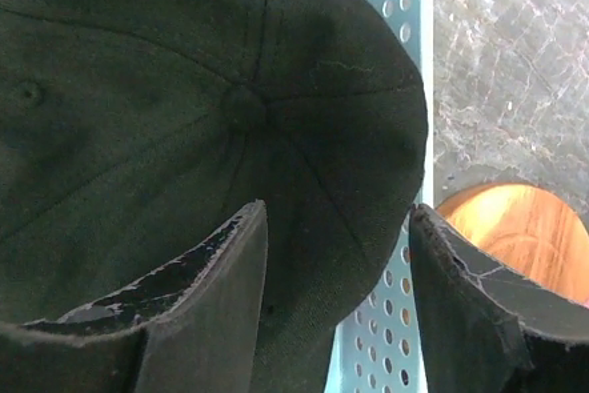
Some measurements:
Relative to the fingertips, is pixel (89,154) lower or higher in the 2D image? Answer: In the 2D image, pixel (89,154) appears higher than the fingertips.
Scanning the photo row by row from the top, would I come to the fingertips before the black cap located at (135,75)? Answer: No.
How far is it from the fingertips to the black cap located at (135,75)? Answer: The black cap located at (135,75) is 2.8 in away.
